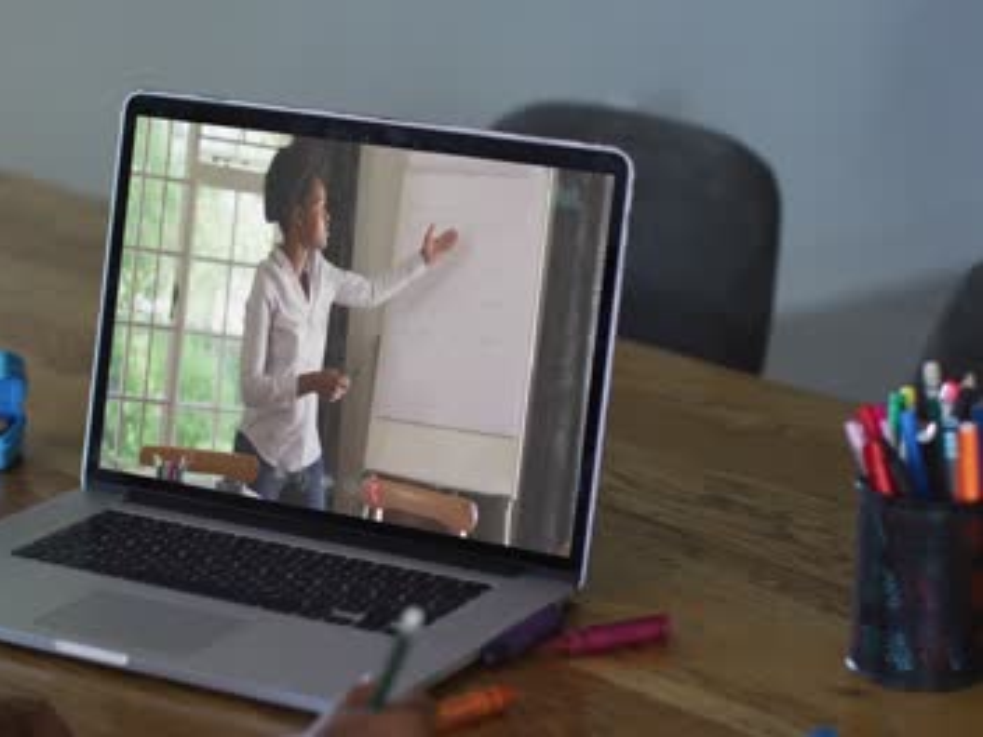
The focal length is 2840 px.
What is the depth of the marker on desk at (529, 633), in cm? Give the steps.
Opposite edges: (479, 663), (569, 606)
Actual size ≈ 6.4 cm
Size in the image = √((569 - 479)² + (663 - 606)²) = 107 px
Depth = focal length × actual size / size in the image = 2840 × 6.4 / 107 = 169.9 cm
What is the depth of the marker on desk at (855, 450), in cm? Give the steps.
Opposite edges: (850, 418), (865, 476)
Actual size ≈ 3.5 cm
Size in the image = √((865 - 850)² + (476 - 418)²) = 60 px
Depth = focal length × actual size / size in the image = 2840 × 3.5 / 60 = 165.7 cm
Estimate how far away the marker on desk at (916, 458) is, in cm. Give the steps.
Opposite edges: (908, 410), (920, 496)
Actual size ≈ 5.1 cm
Size in the image = √((920 - 908)² + (496 - 410)²) = 87 px
Depth = focal length × actual size / size in the image = 2840 × 5.1 / 87 = 166.5 cm
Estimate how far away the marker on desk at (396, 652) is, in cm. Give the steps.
Opposite edges: (418, 606), (371, 707)
Actual size ≈ 5.3 cm
Size in the image = √((418 - 371)² + (707 - 606)²) = 111 px
Depth = focal length × actual size / size in the image = 2840 × 5.3 / 111 = 135.6 cm
